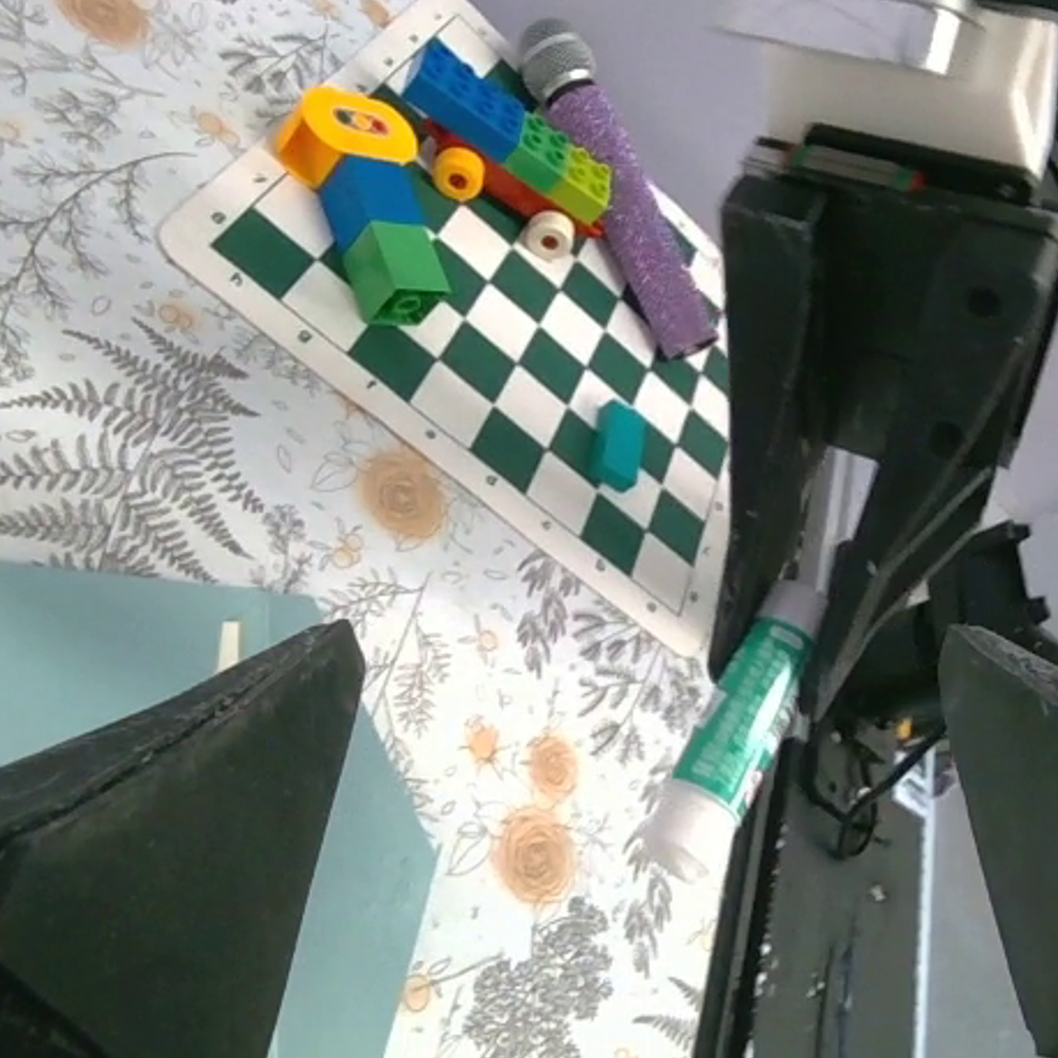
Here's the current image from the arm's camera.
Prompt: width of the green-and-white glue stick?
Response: 0.7 inches

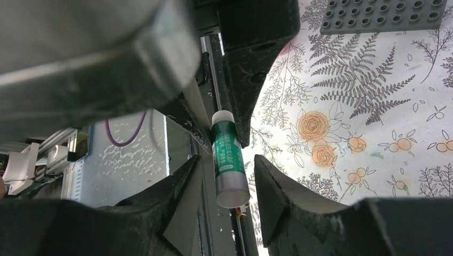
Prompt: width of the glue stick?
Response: 0.7 inches

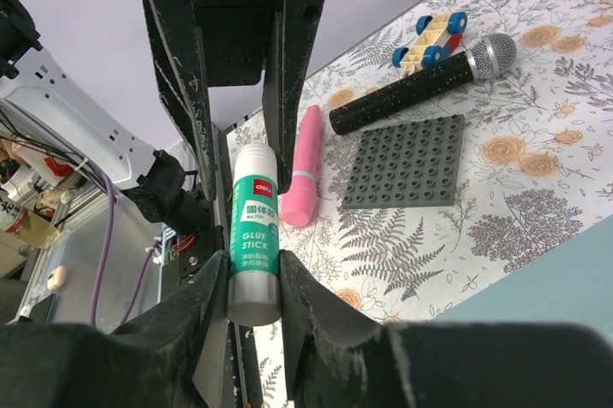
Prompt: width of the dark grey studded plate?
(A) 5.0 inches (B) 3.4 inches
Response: A

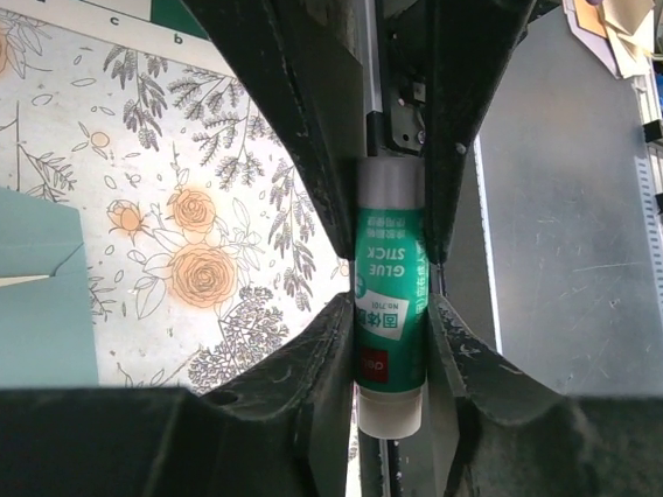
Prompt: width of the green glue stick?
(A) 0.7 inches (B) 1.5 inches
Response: A

